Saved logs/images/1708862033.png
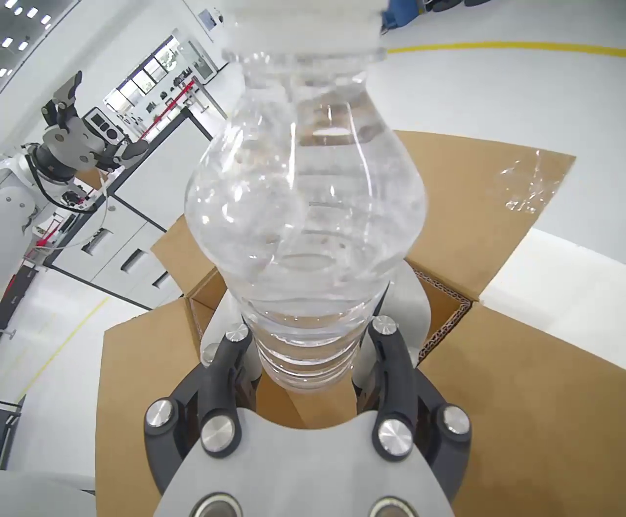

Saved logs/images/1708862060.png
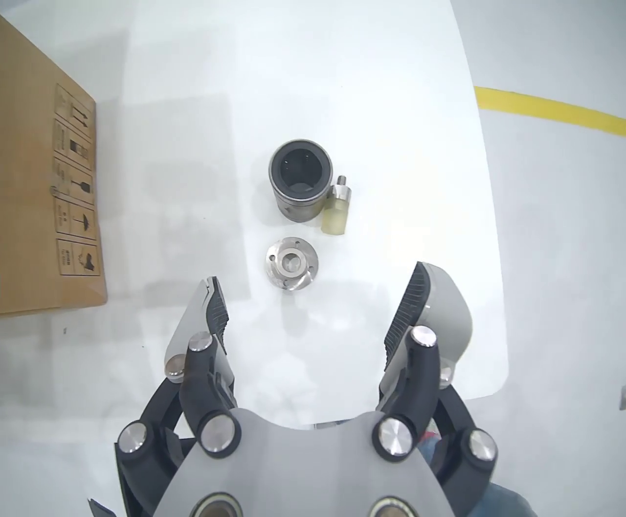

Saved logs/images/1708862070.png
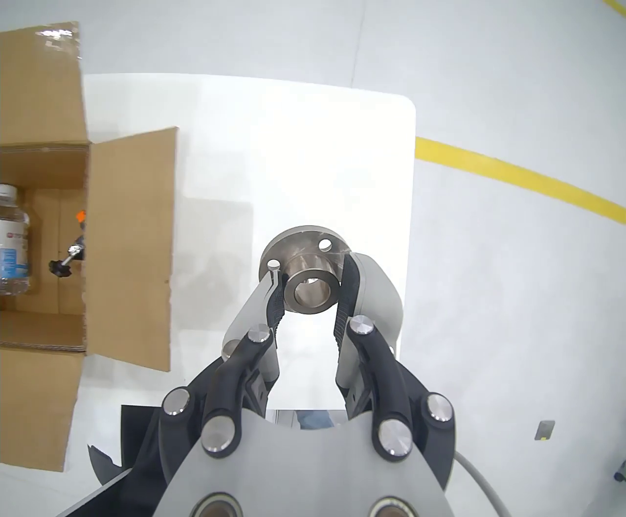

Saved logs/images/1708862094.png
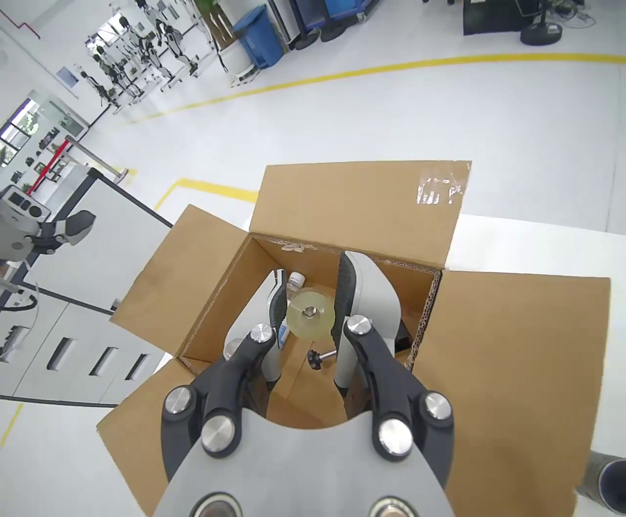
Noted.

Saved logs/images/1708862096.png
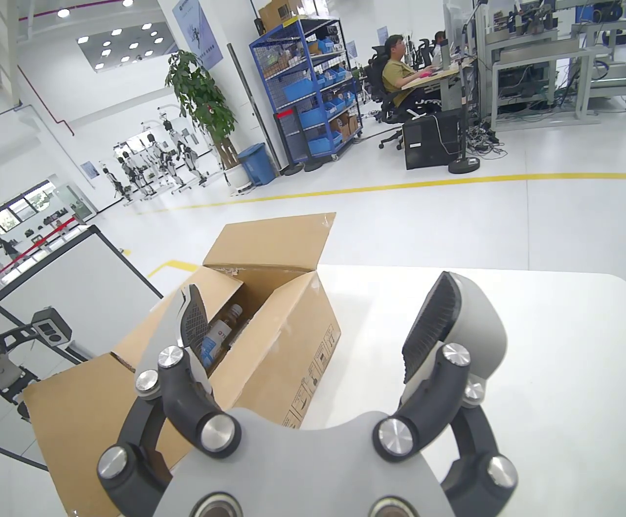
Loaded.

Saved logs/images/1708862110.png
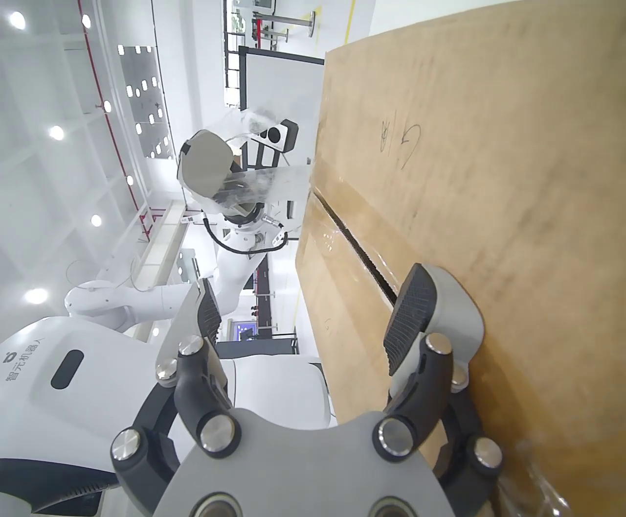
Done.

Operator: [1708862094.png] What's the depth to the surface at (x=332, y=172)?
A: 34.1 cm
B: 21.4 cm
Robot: A
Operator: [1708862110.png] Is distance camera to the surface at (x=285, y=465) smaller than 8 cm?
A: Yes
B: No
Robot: A
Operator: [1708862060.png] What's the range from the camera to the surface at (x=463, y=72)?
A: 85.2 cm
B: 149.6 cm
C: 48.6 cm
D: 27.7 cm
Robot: D
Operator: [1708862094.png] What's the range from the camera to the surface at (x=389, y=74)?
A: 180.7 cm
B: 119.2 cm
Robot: A
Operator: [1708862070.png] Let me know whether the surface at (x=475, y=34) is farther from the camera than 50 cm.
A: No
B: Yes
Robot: B
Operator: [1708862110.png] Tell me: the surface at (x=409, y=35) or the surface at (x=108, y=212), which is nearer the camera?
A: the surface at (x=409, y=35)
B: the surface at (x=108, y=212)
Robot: A
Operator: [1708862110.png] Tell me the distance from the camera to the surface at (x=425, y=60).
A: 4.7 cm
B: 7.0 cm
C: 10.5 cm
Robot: C
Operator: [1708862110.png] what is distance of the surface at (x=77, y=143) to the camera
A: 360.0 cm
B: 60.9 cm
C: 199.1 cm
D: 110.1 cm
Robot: A
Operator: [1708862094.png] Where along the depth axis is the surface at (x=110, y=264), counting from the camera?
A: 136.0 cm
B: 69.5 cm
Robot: B
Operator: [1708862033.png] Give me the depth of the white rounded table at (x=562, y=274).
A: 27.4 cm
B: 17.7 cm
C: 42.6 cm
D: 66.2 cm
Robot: A
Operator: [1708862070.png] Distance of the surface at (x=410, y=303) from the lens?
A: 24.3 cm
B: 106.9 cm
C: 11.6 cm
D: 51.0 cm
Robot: B
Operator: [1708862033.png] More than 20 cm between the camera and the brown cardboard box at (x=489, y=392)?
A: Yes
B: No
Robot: B
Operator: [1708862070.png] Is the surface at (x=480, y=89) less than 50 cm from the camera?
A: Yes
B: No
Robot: B
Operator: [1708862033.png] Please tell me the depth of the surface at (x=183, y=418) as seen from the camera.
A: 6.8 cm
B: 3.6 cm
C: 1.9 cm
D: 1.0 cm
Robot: A
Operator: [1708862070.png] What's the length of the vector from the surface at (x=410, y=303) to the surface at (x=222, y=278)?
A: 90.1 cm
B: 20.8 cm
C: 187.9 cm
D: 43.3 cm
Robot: A
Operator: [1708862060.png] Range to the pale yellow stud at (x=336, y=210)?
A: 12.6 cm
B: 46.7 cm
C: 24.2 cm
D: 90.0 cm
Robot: C
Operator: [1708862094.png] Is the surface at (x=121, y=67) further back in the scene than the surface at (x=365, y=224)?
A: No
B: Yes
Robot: B
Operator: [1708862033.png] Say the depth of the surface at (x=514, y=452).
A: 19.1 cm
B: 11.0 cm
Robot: B
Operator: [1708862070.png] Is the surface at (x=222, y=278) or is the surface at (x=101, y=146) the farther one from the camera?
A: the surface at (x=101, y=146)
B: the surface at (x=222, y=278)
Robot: B
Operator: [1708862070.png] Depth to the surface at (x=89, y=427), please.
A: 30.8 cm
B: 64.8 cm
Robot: B
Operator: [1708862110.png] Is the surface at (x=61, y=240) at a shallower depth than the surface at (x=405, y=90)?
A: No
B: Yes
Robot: A
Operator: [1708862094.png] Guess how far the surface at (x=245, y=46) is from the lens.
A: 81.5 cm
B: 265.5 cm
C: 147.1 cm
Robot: B
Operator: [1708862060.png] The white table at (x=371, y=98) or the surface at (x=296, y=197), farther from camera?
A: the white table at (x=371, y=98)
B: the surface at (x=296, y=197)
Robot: A
